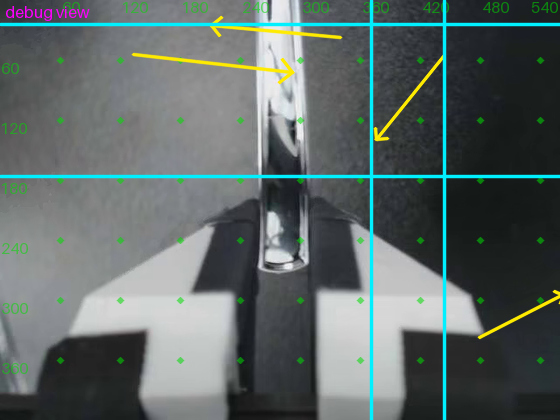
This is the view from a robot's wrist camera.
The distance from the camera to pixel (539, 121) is 8 inches.
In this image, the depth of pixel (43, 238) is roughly 11 inches.
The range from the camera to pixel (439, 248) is 9 inches.
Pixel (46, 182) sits 11 inches from the camera.
